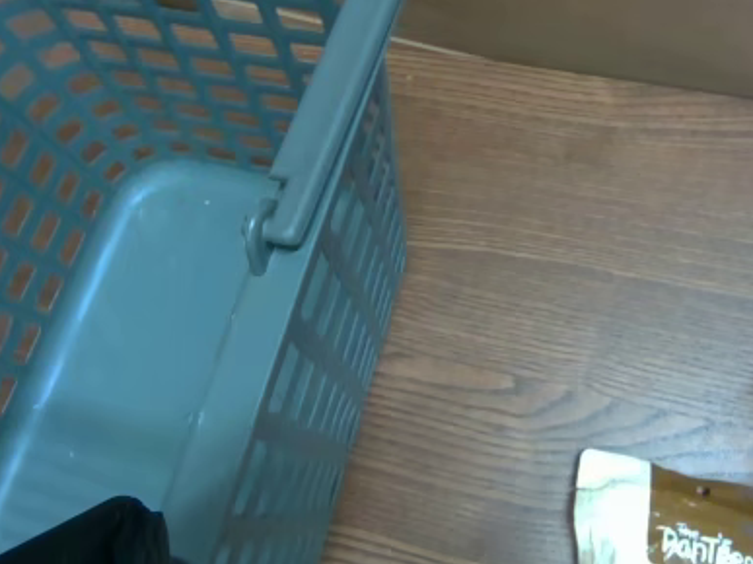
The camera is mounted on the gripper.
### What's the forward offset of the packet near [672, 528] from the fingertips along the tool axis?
About 8.1 in, forward only.

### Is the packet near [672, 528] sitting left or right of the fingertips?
Right, that's it.

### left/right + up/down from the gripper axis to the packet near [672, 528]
It's 5.0 in right and 8.0 in down in the gripper's frame.

